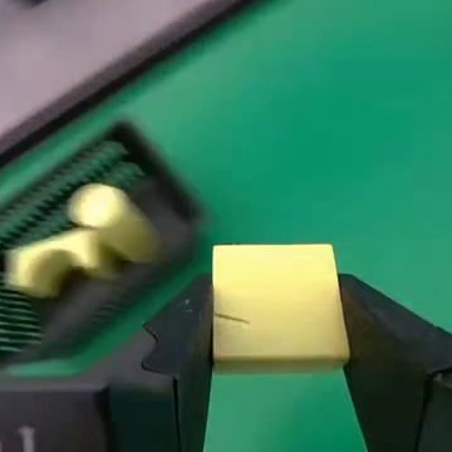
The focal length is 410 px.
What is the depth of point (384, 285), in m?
0.25
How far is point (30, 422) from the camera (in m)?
0.04
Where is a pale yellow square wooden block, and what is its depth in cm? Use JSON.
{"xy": [278, 320], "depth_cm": 9.3}
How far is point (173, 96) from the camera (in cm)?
36.0
